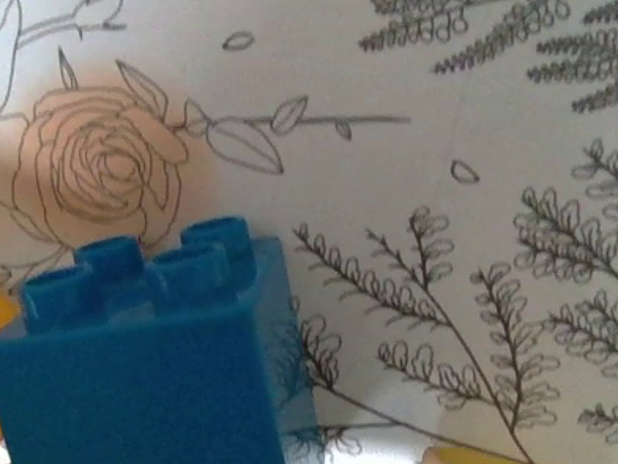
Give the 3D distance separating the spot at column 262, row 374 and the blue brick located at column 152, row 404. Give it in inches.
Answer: 0.5 in
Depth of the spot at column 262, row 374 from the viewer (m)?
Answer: 0.064 m
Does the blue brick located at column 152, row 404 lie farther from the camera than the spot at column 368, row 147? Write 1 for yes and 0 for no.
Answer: 0
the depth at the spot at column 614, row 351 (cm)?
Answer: 9.3 cm
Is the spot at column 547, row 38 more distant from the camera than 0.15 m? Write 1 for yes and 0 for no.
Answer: 0
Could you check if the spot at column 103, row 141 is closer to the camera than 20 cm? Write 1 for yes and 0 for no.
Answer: 1
